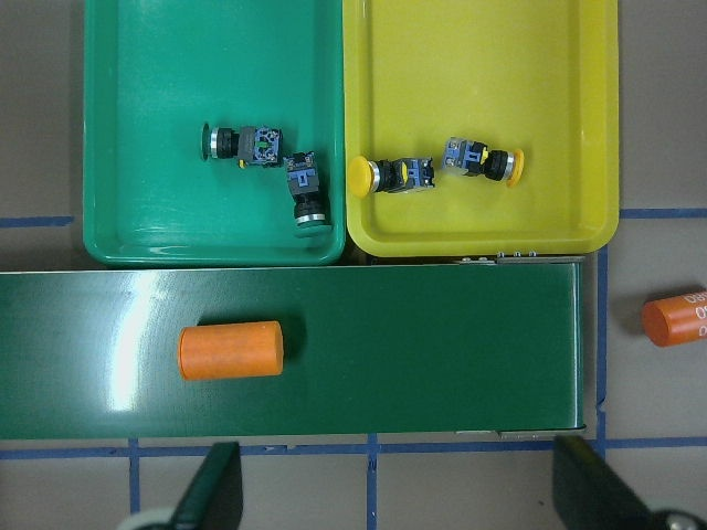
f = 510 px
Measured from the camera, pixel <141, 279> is 0.453 m away.
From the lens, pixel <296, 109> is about 0.519 m away.
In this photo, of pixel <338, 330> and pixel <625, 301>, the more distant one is pixel <625, 301>.
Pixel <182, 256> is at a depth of 0.503 m.
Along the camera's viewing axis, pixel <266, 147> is 0.492 m out.
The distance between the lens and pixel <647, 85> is 0.522 m.
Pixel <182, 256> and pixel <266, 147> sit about 0.135 m from each other.
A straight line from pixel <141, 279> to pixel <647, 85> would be 0.529 m long.
